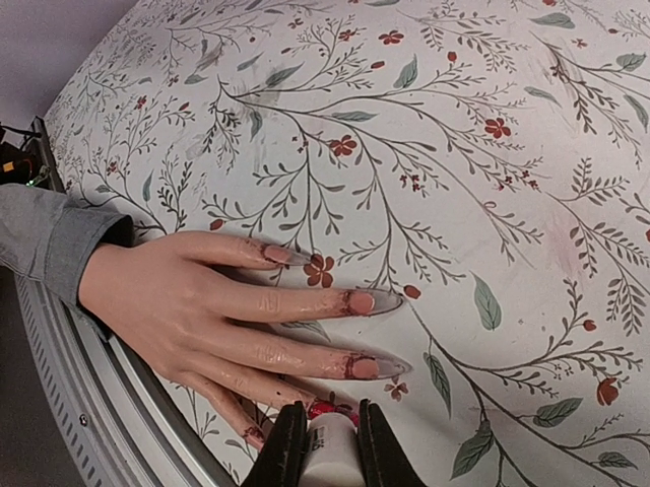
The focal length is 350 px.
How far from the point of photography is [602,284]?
0.123 m

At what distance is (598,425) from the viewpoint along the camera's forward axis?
0.105m

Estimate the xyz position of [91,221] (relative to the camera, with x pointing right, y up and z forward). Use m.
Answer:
(-0.166, 0.014, 0.207)

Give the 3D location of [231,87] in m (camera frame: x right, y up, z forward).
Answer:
(-0.077, 0.124, 0.252)

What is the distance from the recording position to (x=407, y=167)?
0.579 ft

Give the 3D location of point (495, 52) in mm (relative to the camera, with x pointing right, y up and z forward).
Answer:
(107, 120, 179)

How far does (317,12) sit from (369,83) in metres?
0.110

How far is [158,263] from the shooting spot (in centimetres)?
17.8

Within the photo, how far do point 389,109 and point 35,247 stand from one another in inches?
11.39

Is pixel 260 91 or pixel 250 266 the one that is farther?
pixel 260 91

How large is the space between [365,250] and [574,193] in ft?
0.366

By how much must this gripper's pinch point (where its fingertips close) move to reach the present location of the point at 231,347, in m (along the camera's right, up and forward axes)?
(-0.046, 0.003, 0.059)

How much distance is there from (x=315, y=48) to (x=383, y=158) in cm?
11.9

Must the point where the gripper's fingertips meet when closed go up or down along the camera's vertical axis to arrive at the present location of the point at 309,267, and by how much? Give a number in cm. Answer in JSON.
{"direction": "up", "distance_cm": 3.9}

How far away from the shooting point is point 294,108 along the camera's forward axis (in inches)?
8.62

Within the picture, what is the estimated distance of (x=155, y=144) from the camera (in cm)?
26.5

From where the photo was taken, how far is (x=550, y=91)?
15.9 centimetres

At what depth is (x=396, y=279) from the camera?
16.1cm

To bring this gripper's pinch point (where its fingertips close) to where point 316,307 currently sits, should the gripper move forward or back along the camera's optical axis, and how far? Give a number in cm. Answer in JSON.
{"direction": "forward", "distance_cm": 5.7}

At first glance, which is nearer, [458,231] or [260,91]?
[458,231]

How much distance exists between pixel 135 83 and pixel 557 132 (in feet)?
1.329

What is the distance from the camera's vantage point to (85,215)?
0.689 ft

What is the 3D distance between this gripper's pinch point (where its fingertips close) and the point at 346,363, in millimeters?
49

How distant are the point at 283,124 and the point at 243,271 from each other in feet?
0.325

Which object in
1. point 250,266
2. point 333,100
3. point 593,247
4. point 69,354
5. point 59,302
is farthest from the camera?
point 59,302

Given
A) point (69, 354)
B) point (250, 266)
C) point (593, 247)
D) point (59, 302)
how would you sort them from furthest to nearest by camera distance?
point (59, 302) → point (69, 354) → point (250, 266) → point (593, 247)

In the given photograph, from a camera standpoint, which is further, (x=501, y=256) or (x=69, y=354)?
(x=69, y=354)
